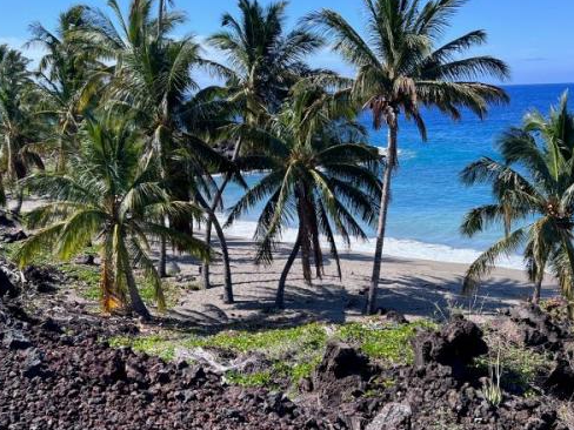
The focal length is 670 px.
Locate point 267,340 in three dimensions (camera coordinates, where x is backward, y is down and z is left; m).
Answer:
(-13.41, 2.49, 0.38)

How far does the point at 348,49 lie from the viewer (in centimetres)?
1627

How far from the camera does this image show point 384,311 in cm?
1764

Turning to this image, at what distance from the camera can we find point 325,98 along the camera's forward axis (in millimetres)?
17575

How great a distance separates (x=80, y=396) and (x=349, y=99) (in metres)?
10.5

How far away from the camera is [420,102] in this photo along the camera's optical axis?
53.6 ft

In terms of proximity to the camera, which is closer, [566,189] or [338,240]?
[566,189]

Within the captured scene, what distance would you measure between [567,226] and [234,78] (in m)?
11.5

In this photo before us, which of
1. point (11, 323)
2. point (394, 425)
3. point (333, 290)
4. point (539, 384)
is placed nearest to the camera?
point (394, 425)

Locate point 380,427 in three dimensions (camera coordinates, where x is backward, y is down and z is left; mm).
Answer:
(-8148, 2582, -1142)

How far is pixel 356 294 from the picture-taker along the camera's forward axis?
21.0 metres

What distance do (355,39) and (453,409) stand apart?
10126mm

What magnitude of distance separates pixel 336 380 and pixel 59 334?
18.4 ft

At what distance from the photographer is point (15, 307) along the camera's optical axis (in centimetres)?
1365

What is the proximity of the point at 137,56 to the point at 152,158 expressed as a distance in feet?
9.90

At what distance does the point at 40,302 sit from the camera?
1638 cm

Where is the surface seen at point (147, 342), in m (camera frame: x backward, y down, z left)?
(-13.56, 2.54, 2.76)

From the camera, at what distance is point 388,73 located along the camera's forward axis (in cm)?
1615

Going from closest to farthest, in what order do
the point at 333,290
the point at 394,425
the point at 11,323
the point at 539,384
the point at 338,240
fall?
the point at 394,425, the point at 539,384, the point at 11,323, the point at 333,290, the point at 338,240

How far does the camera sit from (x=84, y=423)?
26.3ft

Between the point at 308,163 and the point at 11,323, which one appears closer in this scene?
the point at 11,323

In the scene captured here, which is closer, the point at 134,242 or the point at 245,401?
the point at 245,401

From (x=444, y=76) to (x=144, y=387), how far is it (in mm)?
10757
